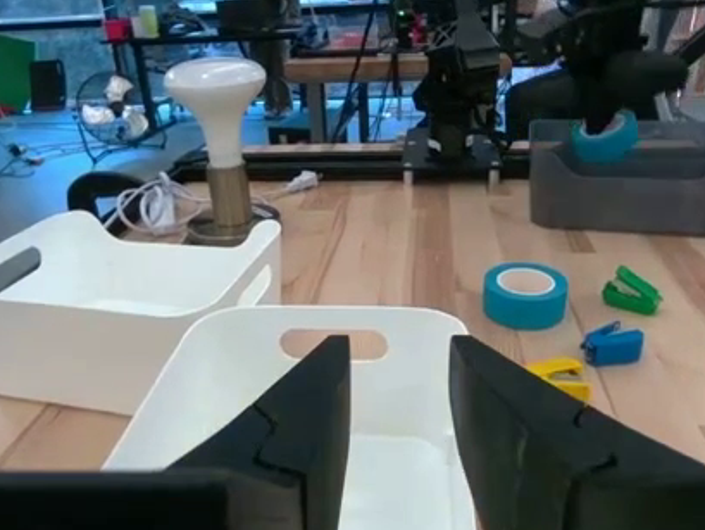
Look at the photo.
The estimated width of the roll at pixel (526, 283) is 6 cm.
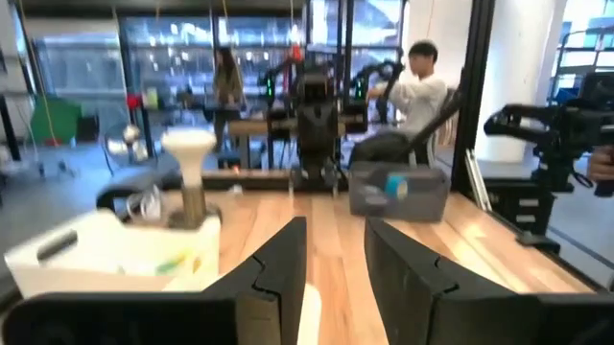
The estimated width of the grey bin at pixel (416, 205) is 18 cm.
